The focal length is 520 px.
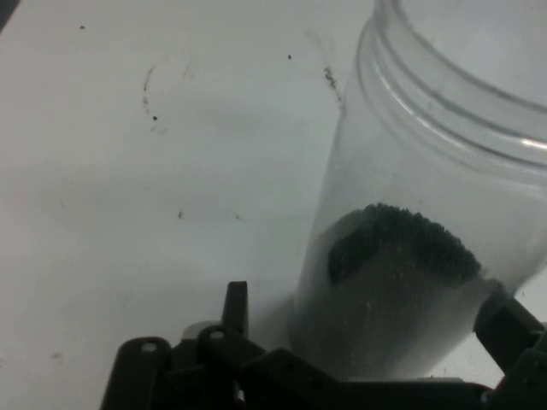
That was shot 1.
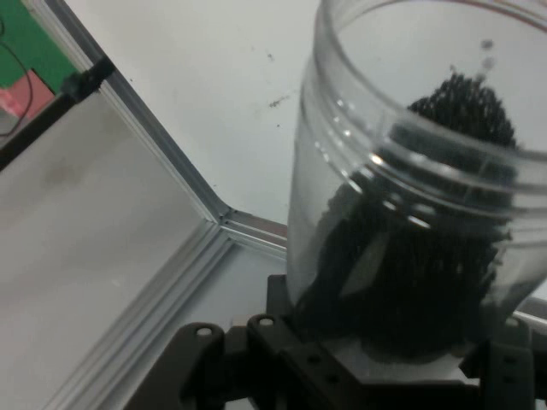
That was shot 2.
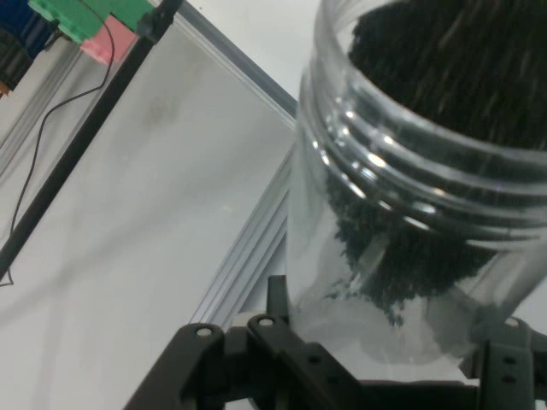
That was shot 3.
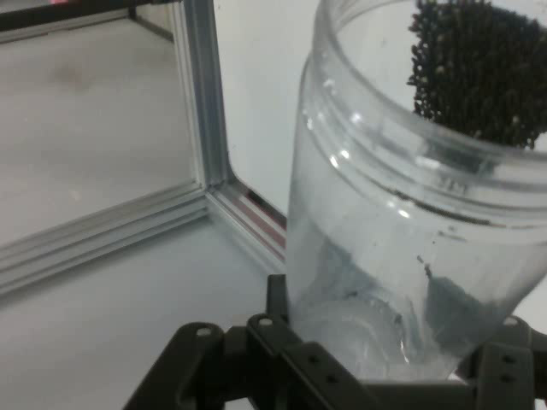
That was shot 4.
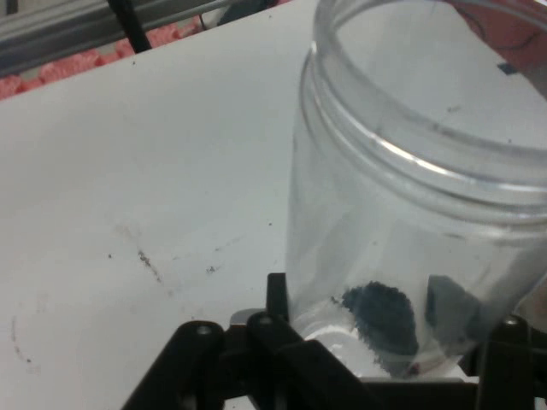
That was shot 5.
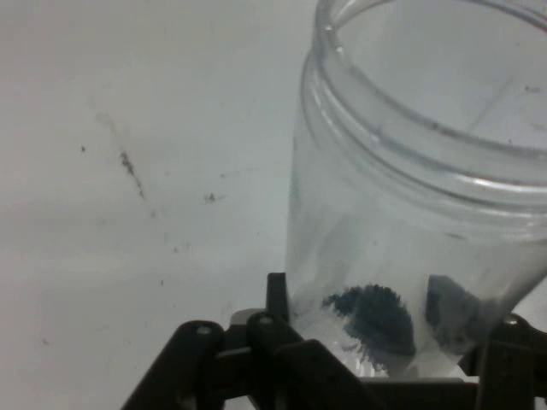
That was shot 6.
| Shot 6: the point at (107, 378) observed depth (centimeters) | 27 |
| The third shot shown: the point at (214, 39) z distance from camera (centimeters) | 91 |
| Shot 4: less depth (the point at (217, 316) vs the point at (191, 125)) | point at (217, 316) |
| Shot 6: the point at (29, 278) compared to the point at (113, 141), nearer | point at (29, 278) |
